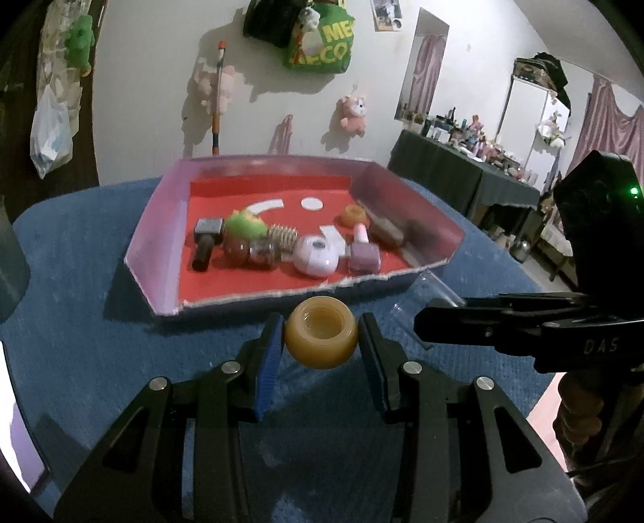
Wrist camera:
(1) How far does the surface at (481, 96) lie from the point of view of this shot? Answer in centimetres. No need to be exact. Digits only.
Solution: 143
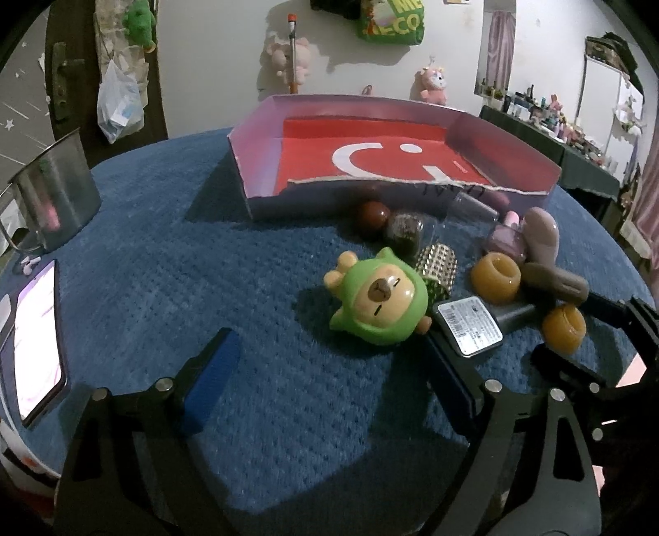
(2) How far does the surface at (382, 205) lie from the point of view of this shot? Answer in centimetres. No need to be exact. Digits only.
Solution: 17
